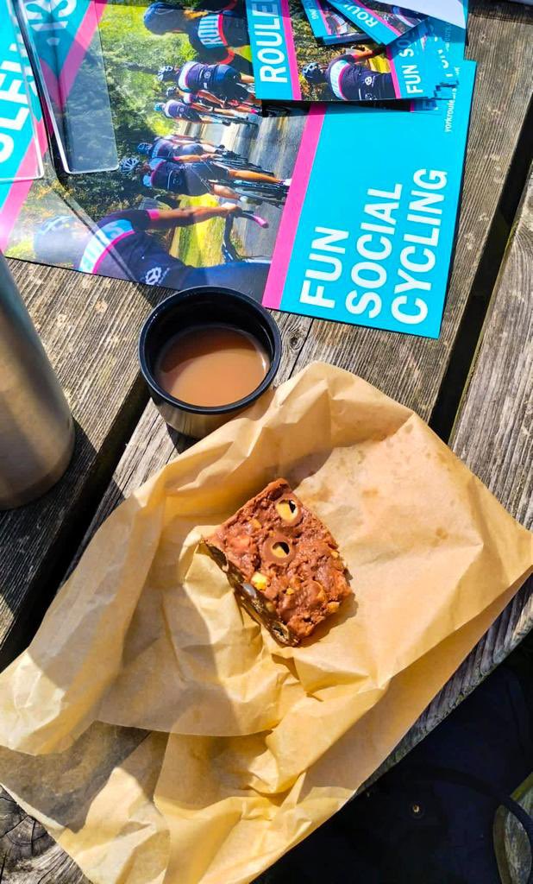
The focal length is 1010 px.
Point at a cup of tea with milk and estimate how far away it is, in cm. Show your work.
Location: (207, 357)
Edges: (166, 422), (246, 297)
Apparent span = sqrt((246 - 166)**2 + (422 - 297)**2) = 148 px
Actual span ~ 7.6 cm
Distance = focal length * actual span / apparent span = 1010 * 7.6 / 148 = 51.9 cm
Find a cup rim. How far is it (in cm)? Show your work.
Location: (226, 294)
Edges: (140, 342), (280, 356)
Apparent span = sqrt((280 - 140)**2 + (356 - 342)**2) = 141 px
Actual span ~ 7.0 cm
Distance = focal length * actual span / apparent span = 1010 * 7.0 / 141 = 50.1 cm
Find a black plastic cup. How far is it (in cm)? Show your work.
Location: (203, 316)
Edges: (174, 427), (230, 289)
Apparent span = sqrt((230 - 174)**2 + (427 - 289)**2) = 149 px
Actual span ~ 7.5 cm
Distance = focal length * actual span / apparent span = 1010 * 7.5 / 149 = 50.8 cm
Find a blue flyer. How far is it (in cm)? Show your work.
Location: (374, 215)
Edges: (329, 318), (467, 61)
Apparent span = sqrt((467 - 329)**2 + (318 - 61)**2) = 292 px
Actual span ~ 16.5 cm
Distance = focal length * actual span / apparent span = 1010 * 16.5 / 292 = 57.1 cm
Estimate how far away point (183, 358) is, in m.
0.522
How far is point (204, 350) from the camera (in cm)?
52.3
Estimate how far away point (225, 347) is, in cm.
52.5
